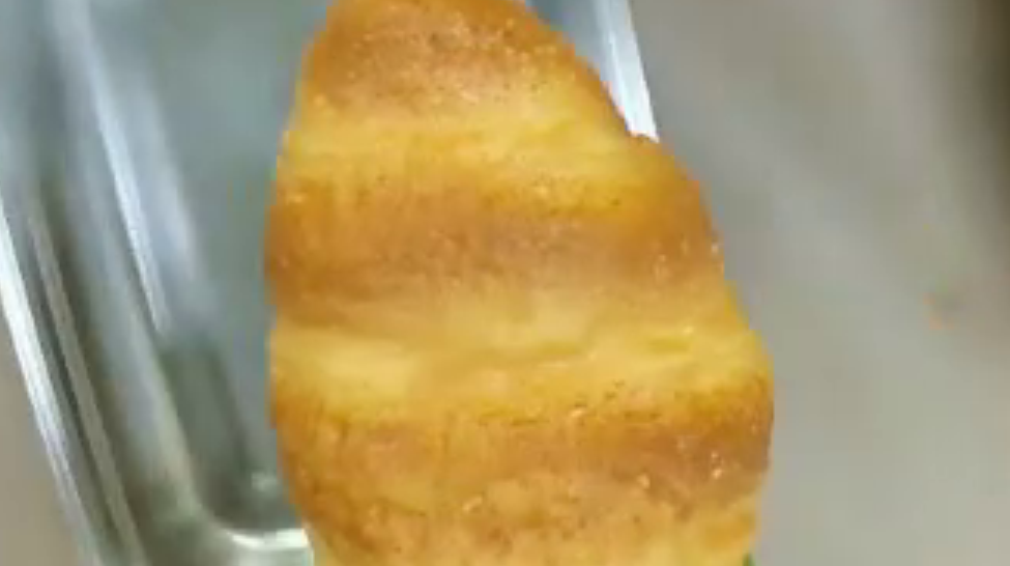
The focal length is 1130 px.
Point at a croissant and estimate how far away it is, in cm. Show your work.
Pixel: (520, 374)
Edge pixels: (305, 520), (768, 366)
Apparent size = sqrt((768 - 305)^2 + (520 - 366)^2) = 488 px
Actual size: about 5.1 cm
Depth = focal length * actual size / apparent size = 1130 * 5.1 / 488 = 11.8 cm
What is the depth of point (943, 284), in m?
0.28
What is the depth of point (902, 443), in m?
0.28
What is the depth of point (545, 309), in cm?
10.8
